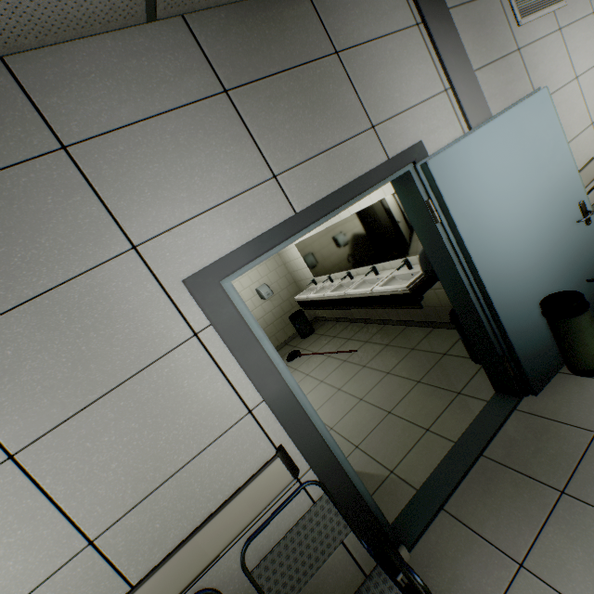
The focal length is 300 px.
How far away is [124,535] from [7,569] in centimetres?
39

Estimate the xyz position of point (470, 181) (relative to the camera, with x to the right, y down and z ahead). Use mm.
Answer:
(1231, -821, 2111)

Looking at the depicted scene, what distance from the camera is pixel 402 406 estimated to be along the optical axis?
3105mm

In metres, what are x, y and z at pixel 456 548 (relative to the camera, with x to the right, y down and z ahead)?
(0.97, 1.52, 1.80)

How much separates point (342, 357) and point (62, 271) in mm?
4123

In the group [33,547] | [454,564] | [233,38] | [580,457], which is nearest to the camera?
[33,547]

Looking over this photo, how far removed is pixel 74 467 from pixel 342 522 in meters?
1.33

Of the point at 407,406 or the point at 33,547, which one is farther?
the point at 407,406

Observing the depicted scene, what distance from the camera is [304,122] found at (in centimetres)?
174

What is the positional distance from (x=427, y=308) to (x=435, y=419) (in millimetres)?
1689

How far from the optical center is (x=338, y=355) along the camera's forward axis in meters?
5.00

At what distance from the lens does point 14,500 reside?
1156 millimetres

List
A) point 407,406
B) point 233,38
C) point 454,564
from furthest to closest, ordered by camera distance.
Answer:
point 407,406 > point 454,564 > point 233,38

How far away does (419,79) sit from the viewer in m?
2.12

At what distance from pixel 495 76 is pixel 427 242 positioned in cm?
157

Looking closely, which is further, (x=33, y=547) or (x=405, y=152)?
(x=405, y=152)

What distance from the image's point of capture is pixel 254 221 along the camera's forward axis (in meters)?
1.59

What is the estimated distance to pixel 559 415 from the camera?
7.11ft

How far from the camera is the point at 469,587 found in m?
1.62

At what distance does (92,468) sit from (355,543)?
4.92ft

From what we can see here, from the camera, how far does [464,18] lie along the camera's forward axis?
2.35 meters

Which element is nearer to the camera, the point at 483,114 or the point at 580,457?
the point at 580,457

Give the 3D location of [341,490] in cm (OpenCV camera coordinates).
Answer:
(25, 111, 171)
